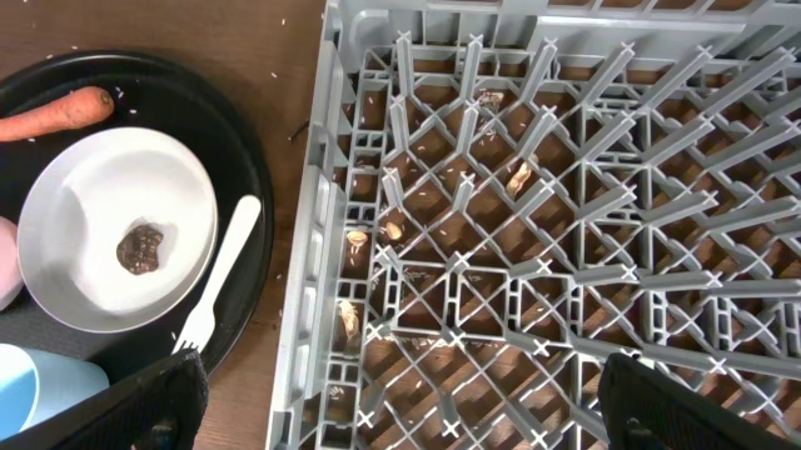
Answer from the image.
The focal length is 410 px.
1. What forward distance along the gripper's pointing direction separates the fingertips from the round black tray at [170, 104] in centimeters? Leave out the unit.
34.1
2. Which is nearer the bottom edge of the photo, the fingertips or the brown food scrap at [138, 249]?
The fingertips.
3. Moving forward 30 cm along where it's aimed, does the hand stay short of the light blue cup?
No.
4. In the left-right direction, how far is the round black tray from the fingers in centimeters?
left: 22.7
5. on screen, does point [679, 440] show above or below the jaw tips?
Below.
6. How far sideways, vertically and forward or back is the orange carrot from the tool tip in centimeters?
left: 30.0, then up: 1.2, then forward: 31.3
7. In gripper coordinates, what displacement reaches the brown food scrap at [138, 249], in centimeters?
left: 23.0, then down: 9.7, then forward: 24.1
